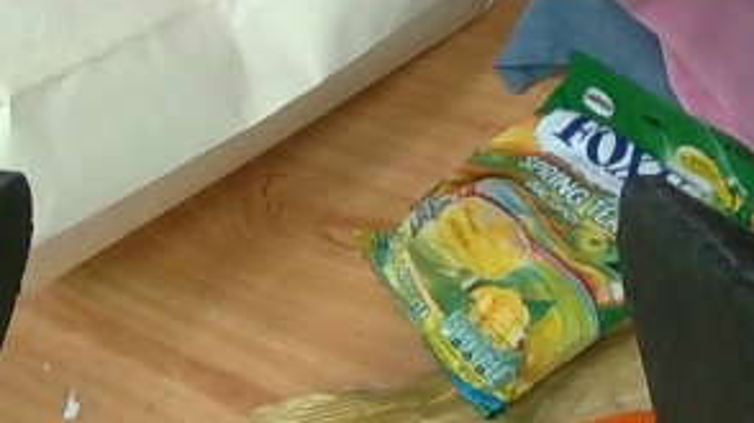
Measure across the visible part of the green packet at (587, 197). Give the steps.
Physical size: about 14.9 cm
Opposite edges: (421, 330), (690, 115)
Size in pixels = sqrt((690 - 421)^2 + (330 - 115)^2) = 344 px
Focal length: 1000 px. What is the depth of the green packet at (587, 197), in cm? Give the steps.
Distance from the camera = focal length * physical size / size in pixels = 1000 * 14.9 / 344 = 43.3 cm
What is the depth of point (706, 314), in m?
0.11
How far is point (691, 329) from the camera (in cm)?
11.9
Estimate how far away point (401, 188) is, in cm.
50.8
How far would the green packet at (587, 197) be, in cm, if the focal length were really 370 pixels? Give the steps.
Distance from the camera = focal length * physical size / size in pixels = 370 * 14.9 / 344 = 16.0 cm
